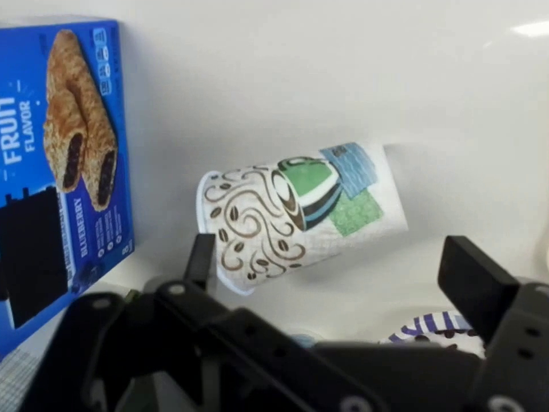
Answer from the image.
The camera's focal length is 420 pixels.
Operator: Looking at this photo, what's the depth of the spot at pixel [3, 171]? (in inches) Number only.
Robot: 9.2
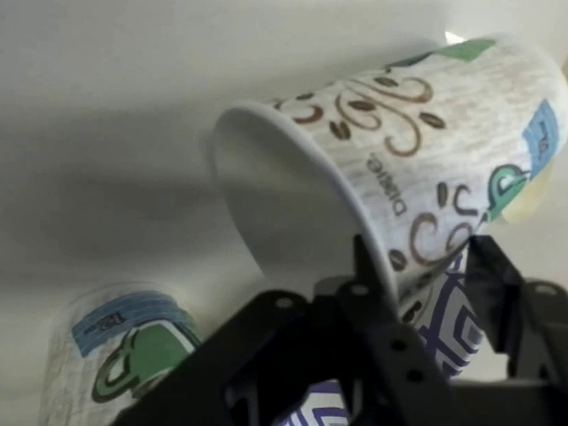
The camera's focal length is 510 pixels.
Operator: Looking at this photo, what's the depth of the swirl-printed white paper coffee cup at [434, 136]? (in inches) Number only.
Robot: 5.5
